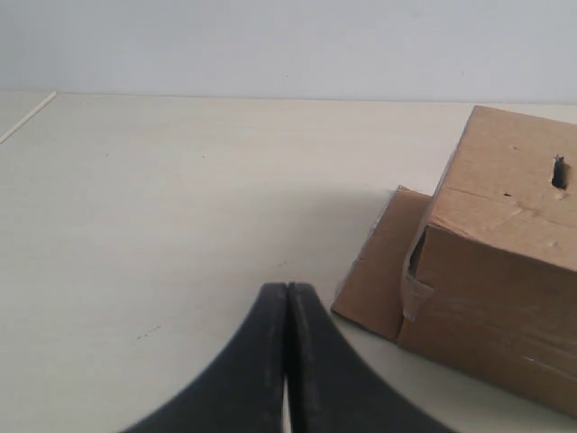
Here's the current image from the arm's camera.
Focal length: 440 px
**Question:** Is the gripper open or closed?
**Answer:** The gripper looks closed, with its two dark fingers together.

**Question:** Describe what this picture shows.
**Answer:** A dark gripper points over a pale, mostly empty surface, with a brown cardboard box at the right edge of the view.

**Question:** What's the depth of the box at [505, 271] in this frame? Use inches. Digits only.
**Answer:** 9.1

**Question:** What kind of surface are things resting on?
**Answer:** A pale, flat tabletop

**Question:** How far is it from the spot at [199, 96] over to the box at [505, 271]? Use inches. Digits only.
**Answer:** 21.1

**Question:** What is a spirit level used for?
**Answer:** It is used to check whether a surface is perfectly horizontal or vertical.

